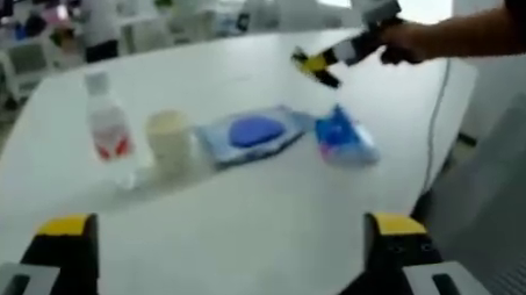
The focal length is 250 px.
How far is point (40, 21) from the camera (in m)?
1.679
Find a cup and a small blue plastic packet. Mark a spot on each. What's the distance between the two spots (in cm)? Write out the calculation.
Cup: at (167, 126), depth ≈ 34.6 cm
Small blue plastic packet: at (346, 142), depth ≈ 39.1 cm
Gap across the image ≈ 29.4 cm
Depth gap = 39.1 - 34.6 = 4.5 cm
Distance = √(gap across the image² + depth gap²) = √(29.4² + 4.5²) = 29.7 cm
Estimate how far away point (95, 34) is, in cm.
238.6
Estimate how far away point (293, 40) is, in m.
1.300
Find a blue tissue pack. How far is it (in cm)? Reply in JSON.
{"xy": [243, 137], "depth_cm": 42.9}
